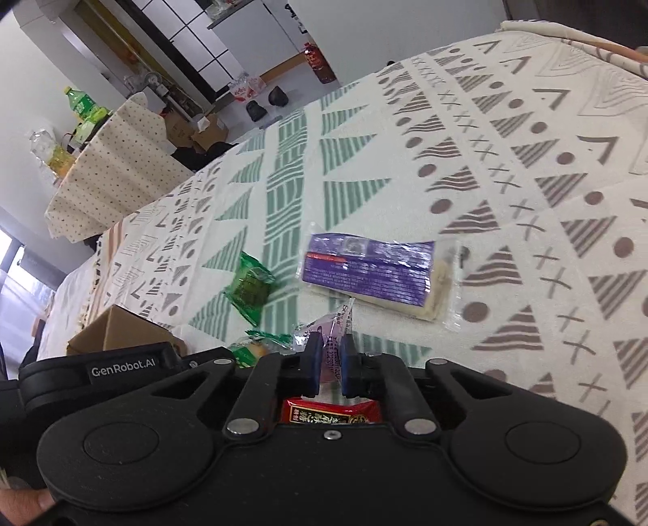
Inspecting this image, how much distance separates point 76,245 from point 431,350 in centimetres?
194.1

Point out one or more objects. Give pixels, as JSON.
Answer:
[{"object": "red packet", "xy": [332, 415]}]

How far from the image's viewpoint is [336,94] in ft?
1.395

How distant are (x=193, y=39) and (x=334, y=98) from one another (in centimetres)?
302.0

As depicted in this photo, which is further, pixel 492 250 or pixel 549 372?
pixel 492 250

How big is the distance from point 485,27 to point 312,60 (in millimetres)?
989

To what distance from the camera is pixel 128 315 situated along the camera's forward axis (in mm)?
232

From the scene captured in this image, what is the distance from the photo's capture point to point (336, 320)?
13.9 cm

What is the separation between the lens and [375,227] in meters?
0.254

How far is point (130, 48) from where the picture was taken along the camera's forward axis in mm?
1967

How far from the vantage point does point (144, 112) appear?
30.22 inches

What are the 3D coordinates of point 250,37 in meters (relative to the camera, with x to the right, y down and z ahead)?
(-0.677, -1.887, 1.892)

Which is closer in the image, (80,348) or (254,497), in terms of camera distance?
(254,497)

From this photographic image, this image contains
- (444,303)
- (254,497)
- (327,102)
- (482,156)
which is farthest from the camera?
(327,102)

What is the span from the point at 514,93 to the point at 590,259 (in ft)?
0.674

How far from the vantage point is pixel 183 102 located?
258.8 centimetres

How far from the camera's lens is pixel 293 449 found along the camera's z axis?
0.165 feet

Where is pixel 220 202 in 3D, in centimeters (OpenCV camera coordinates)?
(-17.2, -9.7, 43.5)
